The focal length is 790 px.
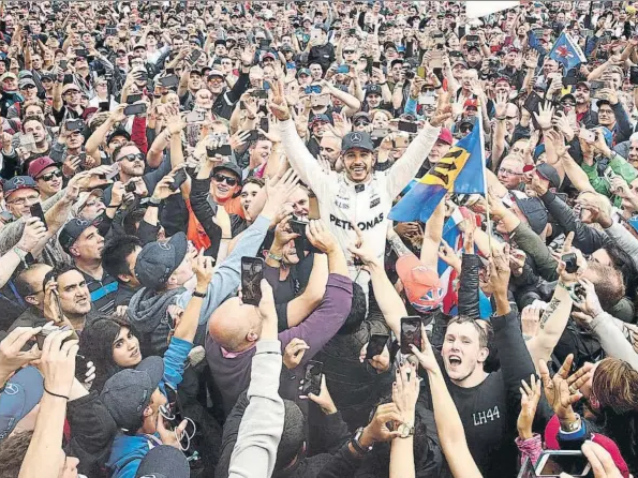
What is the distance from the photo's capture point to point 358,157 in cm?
500

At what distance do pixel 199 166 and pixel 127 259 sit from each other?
148 centimetres

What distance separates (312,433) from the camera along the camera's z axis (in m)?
3.67

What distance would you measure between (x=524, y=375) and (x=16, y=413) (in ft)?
7.21

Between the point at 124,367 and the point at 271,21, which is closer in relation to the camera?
the point at 124,367

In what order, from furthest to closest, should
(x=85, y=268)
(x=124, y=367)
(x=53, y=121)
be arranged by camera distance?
(x=53, y=121)
(x=85, y=268)
(x=124, y=367)

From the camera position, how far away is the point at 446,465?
341 cm

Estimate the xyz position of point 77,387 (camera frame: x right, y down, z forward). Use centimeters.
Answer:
(-104, 64, 346)

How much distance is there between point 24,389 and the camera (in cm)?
344

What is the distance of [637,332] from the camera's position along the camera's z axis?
133 inches

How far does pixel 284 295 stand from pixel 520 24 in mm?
12245

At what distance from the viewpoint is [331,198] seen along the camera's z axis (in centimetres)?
496

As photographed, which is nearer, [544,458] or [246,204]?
[544,458]

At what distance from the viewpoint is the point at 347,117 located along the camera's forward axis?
917cm

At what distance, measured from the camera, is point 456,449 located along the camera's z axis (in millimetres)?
3314

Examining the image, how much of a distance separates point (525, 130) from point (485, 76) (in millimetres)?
2735

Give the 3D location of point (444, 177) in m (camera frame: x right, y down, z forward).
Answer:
(0.76, -0.37, 4.77)

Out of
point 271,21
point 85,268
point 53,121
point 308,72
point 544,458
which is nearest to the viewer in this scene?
point 544,458

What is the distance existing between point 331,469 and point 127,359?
1089 mm

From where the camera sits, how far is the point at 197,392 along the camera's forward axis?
12.8 ft

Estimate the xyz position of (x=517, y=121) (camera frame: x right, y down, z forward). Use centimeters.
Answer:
(210, -124, 830)

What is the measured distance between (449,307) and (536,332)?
698 millimetres

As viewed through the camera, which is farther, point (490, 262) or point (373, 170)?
point (373, 170)
